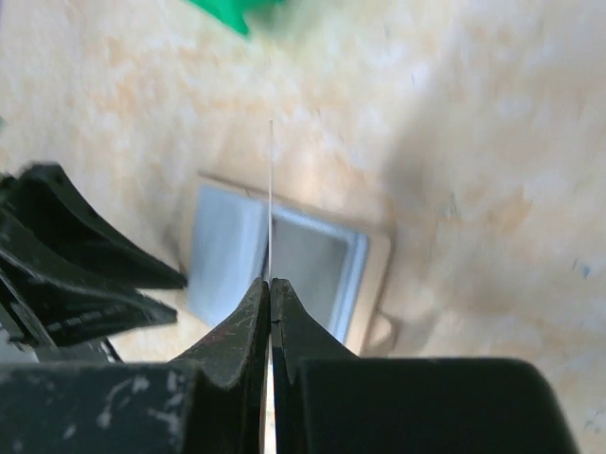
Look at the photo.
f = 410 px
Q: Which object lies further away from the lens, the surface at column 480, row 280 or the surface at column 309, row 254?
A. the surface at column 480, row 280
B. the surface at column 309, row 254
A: B
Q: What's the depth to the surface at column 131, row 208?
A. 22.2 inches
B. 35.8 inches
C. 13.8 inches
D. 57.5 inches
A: C
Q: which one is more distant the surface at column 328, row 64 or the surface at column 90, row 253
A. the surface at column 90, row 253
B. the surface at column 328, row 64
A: A
